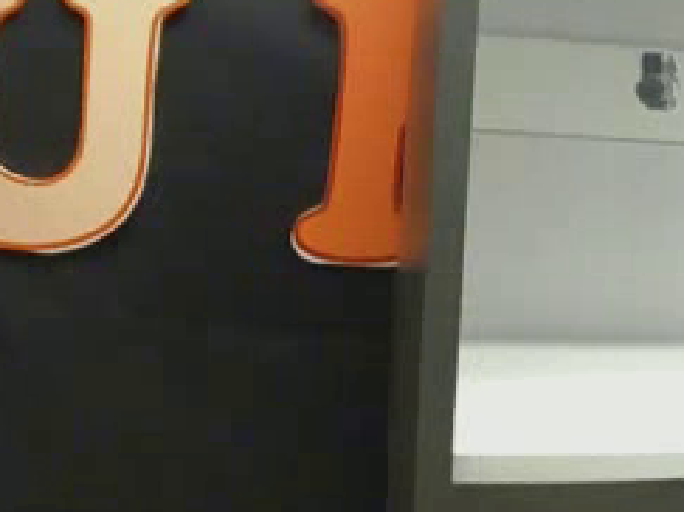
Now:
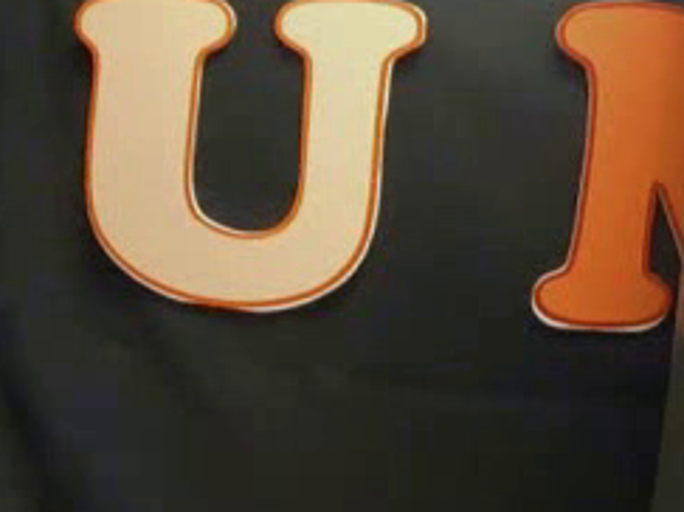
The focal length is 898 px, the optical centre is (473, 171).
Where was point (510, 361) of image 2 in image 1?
[263, 294]
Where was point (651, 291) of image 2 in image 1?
[396, 226]
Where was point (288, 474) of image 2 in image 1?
[77, 407]
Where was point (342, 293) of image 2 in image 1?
[117, 235]
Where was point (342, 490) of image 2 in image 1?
[125, 423]
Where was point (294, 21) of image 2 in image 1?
out of view
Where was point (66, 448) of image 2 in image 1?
out of view
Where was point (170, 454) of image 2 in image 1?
out of view
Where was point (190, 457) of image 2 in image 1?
out of view
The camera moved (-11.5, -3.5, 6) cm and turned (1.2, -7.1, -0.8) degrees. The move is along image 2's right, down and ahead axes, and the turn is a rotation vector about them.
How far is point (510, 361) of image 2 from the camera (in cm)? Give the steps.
Same point in image 1: (263, 294)
Lens distortion: too large to triangulate
Depth by eye ≈ 71.6 cm
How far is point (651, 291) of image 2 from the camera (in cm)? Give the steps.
Same point in image 1: (396, 226)
Lens distortion: too large to triangulate
Depth by eye ≈ 69.9 cm
